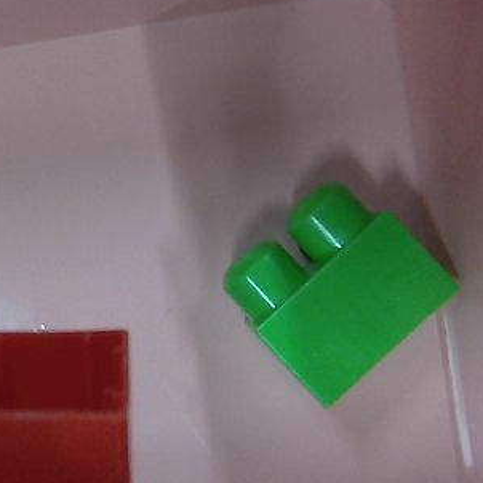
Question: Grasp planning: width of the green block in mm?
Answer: Roughly 63 millimeters

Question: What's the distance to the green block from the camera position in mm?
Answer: Roughly 260 millimeters

